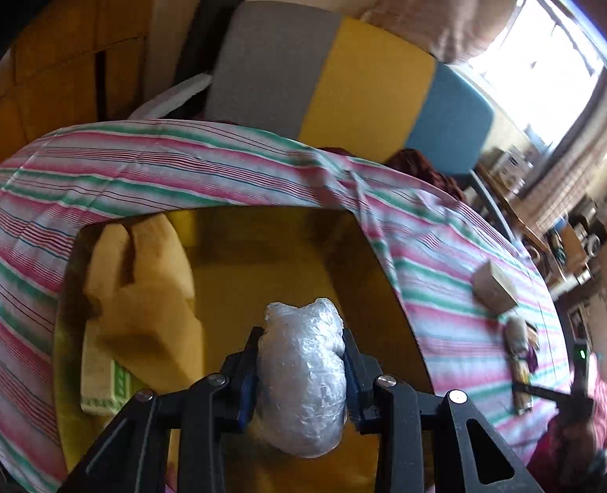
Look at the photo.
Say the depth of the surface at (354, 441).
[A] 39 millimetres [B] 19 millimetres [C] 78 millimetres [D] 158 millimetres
D
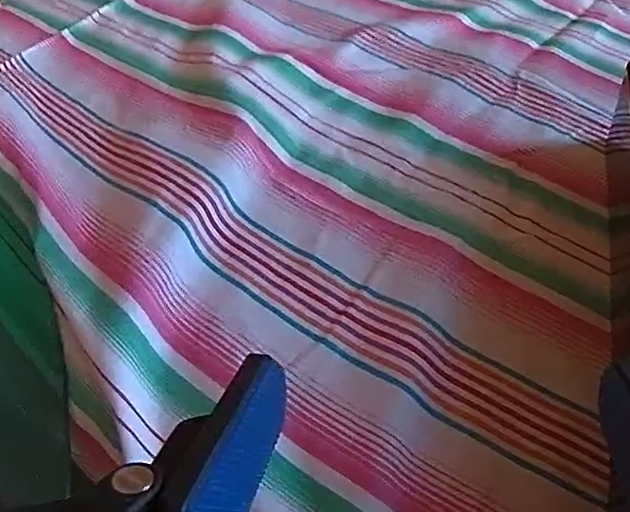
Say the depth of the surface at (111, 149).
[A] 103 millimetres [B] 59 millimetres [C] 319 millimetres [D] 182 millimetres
C
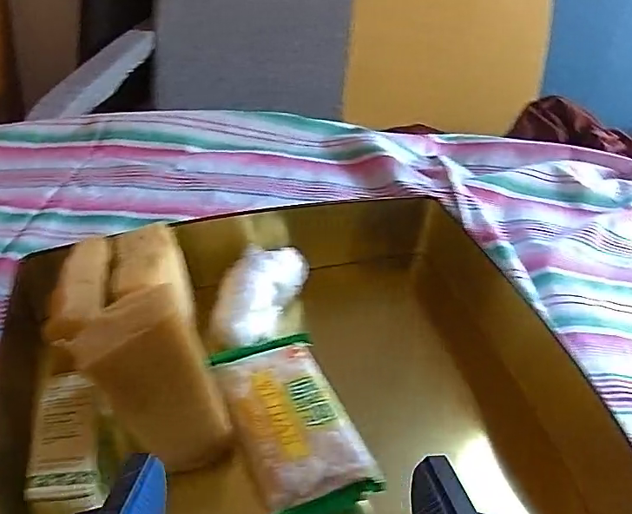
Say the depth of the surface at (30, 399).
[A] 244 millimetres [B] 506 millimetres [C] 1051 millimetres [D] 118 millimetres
A
